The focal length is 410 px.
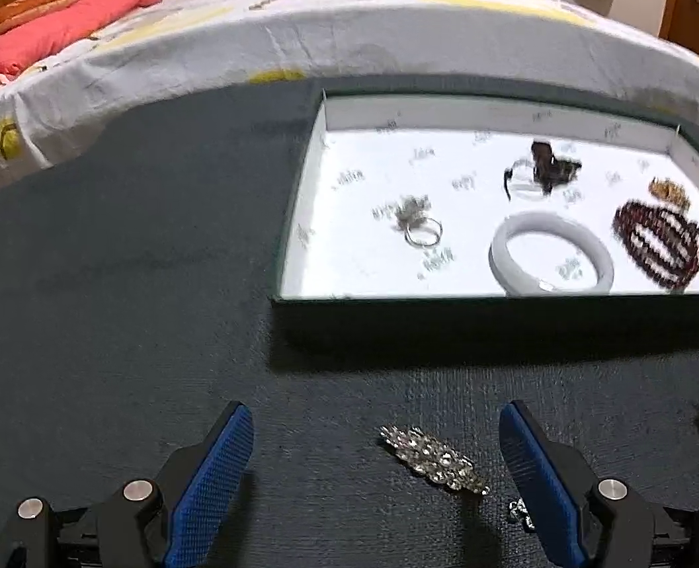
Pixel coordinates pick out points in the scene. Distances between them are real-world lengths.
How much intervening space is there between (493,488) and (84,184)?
36.8cm

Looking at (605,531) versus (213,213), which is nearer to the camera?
(605,531)

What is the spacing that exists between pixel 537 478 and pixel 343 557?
7.4cm

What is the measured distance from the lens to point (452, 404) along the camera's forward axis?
0.150m

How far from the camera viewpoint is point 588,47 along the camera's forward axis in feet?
1.356

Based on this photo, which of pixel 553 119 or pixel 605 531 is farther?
pixel 553 119

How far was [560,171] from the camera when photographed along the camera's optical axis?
0.795ft

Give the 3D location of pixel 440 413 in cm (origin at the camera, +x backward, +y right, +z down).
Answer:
(-14.8, 3.4, 5.0)

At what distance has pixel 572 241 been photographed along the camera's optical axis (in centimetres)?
20.6

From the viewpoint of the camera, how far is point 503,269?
190 millimetres

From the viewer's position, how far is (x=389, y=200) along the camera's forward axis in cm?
23.9

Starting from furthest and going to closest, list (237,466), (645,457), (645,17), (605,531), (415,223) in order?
1. (645,17)
2. (415,223)
3. (645,457)
4. (237,466)
5. (605,531)

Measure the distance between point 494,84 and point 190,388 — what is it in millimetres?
455

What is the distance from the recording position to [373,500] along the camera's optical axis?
0.127 meters

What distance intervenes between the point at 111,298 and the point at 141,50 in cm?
48.2

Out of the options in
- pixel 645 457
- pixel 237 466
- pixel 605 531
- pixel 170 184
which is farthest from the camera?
pixel 170 184

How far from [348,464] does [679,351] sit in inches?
6.71

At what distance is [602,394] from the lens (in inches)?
5.72

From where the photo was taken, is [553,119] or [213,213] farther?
[553,119]

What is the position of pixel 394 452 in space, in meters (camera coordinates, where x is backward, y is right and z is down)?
(-0.139, 0.016, 0.061)

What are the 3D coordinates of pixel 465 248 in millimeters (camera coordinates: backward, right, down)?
(-208, 61, -19)

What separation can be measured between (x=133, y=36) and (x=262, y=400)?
2.274 feet

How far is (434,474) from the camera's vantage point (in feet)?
0.425
